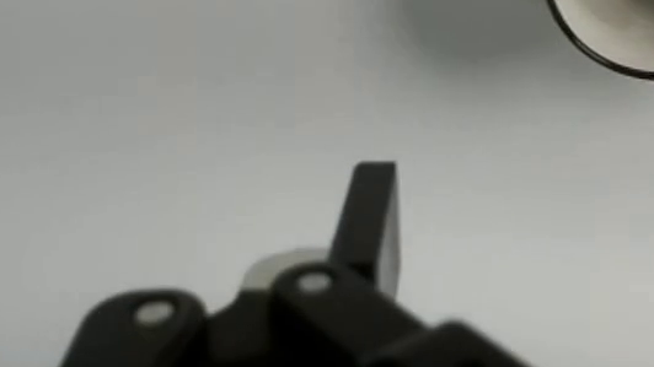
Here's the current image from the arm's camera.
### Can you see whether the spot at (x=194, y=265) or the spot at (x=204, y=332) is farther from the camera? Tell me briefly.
The more distant is the spot at (x=194, y=265).

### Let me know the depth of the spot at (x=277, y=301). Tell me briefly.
The depth is 117 millimeters.

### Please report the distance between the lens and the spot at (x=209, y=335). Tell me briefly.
About 118 millimeters from the camera.

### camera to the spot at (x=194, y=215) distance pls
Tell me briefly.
Around 559 millimeters.

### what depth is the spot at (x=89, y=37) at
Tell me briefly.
Estimated at 504 millimeters.

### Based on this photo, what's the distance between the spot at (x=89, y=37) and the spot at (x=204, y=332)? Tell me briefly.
Looks like 415 millimeters.

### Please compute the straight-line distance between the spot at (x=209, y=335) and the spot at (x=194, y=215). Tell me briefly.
That's roughly 446 millimeters.

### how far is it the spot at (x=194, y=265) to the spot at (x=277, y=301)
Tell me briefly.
Approximately 474 millimeters.

